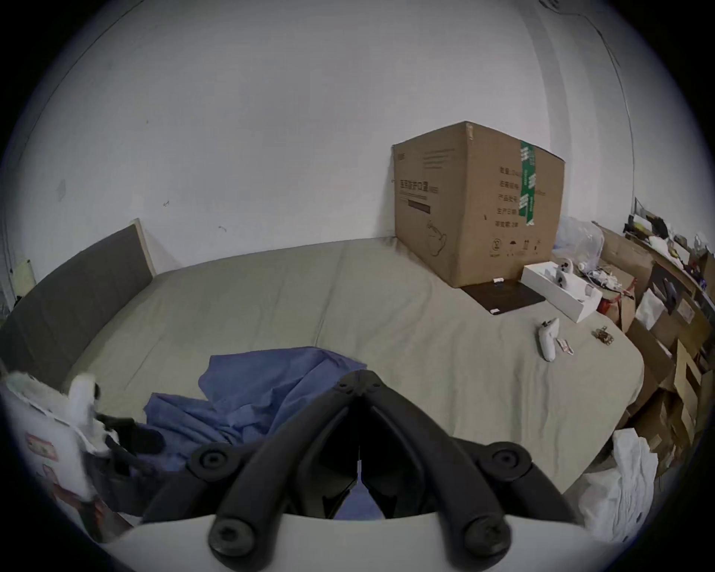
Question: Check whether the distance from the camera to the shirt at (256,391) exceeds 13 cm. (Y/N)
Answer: Y

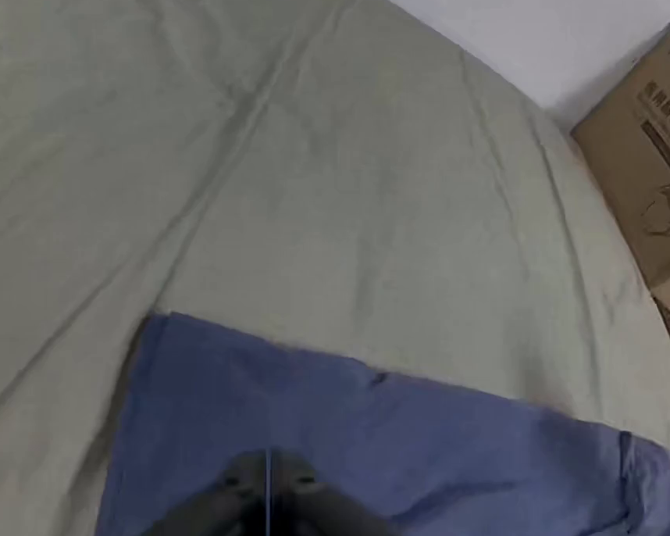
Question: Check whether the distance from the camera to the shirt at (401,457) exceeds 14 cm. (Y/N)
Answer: Y

